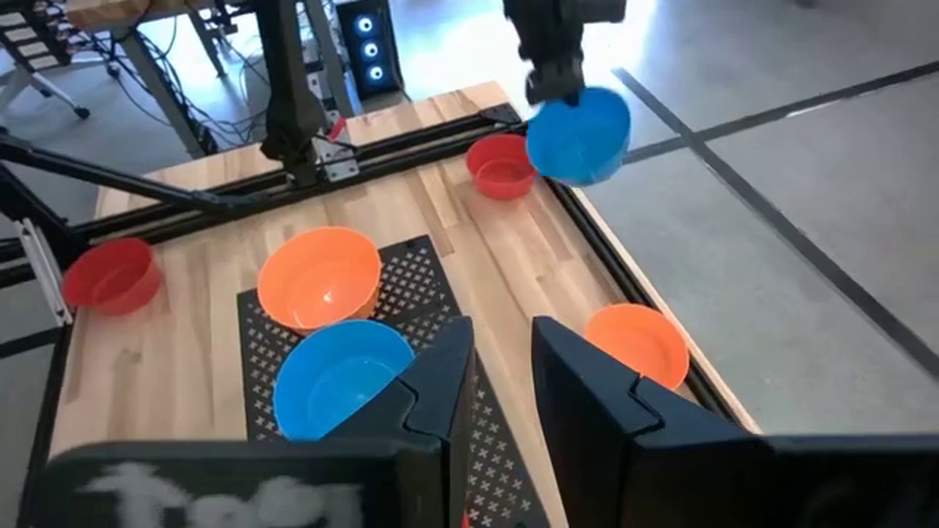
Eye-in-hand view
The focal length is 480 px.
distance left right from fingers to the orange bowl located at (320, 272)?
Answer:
Left: 16.8 centimeters.
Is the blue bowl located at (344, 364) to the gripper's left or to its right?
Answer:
Left.
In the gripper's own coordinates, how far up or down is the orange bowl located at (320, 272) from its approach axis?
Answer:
Down: 13.3 centimeters.
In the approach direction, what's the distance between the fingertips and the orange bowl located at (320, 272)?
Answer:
37.8 centimeters.
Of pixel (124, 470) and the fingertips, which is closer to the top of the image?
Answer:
The fingertips.
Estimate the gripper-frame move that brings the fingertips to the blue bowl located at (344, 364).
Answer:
Left: 12.2 centimeters; down: 18.1 centimeters; forward: 27.5 centimeters.
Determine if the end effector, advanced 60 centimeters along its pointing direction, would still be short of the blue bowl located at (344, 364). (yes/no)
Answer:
No.
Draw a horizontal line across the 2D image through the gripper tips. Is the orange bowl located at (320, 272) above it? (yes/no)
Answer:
Yes.
